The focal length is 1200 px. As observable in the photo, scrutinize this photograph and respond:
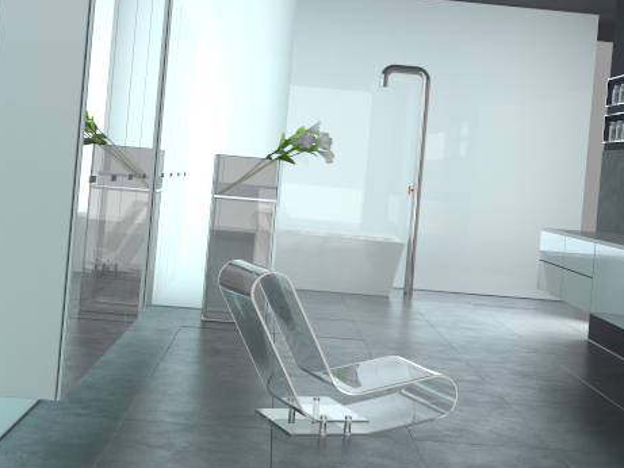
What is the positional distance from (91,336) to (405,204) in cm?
993

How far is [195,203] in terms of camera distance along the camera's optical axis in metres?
11.6

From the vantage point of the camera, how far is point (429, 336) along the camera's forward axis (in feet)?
36.1

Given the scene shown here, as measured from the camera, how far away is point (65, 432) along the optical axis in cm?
613

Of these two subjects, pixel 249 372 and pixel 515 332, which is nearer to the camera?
pixel 249 372

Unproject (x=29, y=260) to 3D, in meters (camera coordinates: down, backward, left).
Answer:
(0.11, -5.09, 1.18)

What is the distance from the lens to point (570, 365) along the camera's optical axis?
9840 millimetres

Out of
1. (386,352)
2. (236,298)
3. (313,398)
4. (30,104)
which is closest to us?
(30,104)

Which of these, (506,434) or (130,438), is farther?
(506,434)

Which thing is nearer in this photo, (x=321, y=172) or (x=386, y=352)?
(x=386, y=352)

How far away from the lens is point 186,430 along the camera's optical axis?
6.37 m

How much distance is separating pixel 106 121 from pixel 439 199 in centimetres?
1015

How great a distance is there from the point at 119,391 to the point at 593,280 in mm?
3689

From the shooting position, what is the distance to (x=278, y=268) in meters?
14.3

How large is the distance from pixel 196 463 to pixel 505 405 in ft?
9.15

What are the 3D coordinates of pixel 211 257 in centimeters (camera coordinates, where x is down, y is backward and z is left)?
(21, -1080, 89)

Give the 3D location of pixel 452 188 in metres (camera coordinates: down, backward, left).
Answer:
(-0.59, -15.47, -1.82)

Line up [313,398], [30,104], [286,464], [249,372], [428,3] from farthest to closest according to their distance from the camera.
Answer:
1. [428,3]
2. [249,372]
3. [313,398]
4. [286,464]
5. [30,104]

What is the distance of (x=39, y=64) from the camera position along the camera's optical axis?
505 centimetres

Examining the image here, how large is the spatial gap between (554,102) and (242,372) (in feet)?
27.7

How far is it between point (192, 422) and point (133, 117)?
1.71m

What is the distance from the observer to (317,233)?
14516 mm

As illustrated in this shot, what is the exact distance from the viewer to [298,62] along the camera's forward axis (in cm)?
1533
